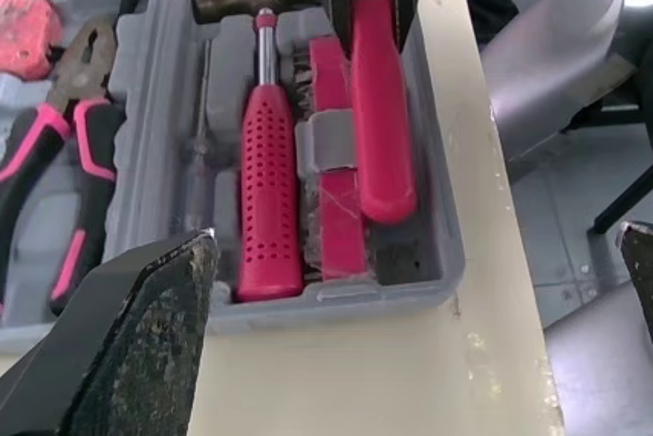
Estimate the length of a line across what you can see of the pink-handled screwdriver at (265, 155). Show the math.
Actual size ≈ 2.1 cm
Edges: (242, 155), (294, 155)
Size in pixels = 294 − 242 = 52 px
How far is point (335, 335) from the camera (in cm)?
21.3
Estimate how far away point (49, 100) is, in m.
0.261
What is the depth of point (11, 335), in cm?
20.2
